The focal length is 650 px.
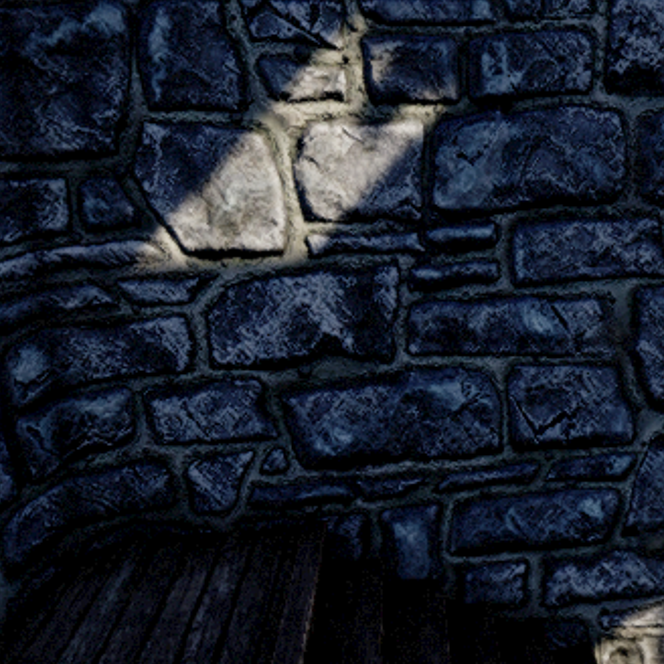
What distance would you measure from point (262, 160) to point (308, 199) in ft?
1.09

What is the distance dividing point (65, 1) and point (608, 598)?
481cm

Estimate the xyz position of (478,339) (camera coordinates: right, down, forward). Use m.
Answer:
(0.89, 0.04, 3.86)

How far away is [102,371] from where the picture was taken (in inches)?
162

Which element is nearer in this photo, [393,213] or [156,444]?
[393,213]

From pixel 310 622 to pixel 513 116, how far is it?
111 inches

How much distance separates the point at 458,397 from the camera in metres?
4.00

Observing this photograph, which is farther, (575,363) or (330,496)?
(330,496)

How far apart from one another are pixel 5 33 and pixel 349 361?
2507mm

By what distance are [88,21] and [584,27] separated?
8.82 ft

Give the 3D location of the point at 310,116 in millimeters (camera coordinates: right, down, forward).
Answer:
(-117, -1201, 3529)

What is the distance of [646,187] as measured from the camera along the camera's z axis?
3.45m

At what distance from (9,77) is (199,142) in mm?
960

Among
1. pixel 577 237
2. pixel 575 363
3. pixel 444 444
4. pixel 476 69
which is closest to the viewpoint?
pixel 476 69

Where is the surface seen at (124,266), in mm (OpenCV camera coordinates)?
(-1134, -405, 3925)

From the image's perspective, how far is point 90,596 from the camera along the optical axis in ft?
13.4

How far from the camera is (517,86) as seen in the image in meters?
3.34

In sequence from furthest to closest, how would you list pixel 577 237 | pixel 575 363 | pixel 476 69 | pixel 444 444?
pixel 444 444
pixel 575 363
pixel 577 237
pixel 476 69

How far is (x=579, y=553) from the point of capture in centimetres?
427

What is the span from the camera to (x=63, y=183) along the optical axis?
3.74m

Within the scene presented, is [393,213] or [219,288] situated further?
[219,288]

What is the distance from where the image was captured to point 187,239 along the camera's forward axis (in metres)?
3.84

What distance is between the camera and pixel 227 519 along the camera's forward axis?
14.4 ft
